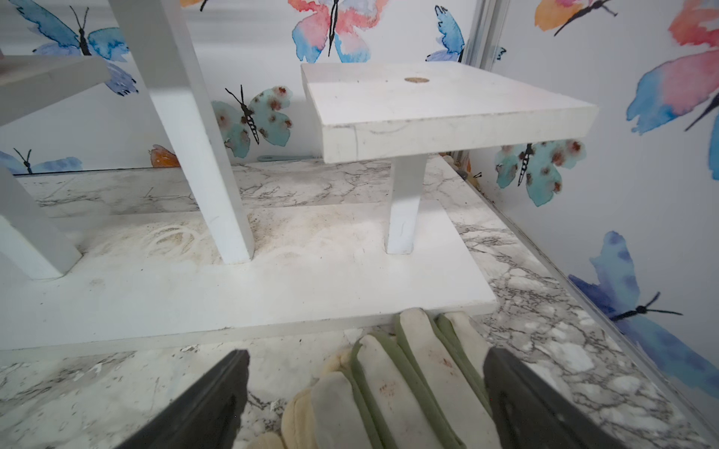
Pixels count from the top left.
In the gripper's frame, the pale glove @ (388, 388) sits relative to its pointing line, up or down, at seven centimetres down.
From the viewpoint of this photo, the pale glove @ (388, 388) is sixteen centimetres away.
